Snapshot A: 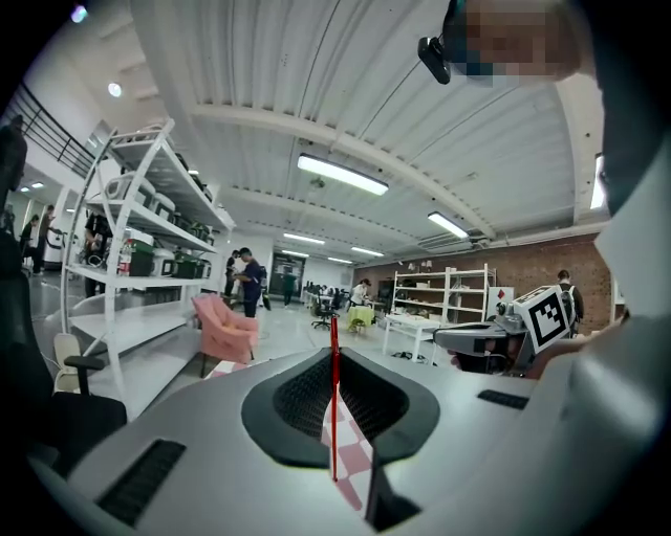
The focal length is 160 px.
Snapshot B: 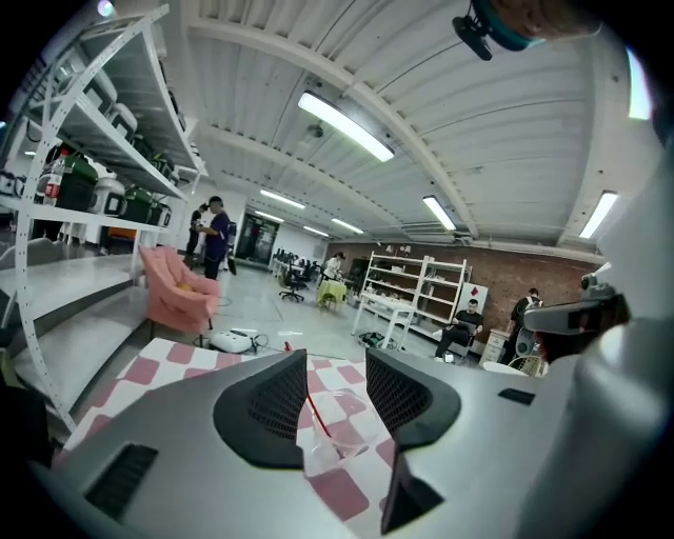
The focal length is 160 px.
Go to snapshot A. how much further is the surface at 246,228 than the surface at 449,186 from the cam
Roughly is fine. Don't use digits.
three hundred one centimetres

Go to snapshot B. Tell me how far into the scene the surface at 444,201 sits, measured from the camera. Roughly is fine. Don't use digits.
two hundred seventy-two centimetres

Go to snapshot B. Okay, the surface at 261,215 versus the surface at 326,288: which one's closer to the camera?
the surface at 326,288

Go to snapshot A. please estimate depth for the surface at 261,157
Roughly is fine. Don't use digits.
two hundred five centimetres

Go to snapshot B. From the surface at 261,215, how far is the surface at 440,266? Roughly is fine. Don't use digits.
five hundred fifty-three centimetres

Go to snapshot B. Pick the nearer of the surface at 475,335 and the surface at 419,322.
the surface at 475,335

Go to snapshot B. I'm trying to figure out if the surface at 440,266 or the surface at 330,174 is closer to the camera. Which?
the surface at 330,174

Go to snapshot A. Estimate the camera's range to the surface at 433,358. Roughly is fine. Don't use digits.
two hundred thirty centimetres

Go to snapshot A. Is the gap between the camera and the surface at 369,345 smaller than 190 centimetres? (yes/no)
no

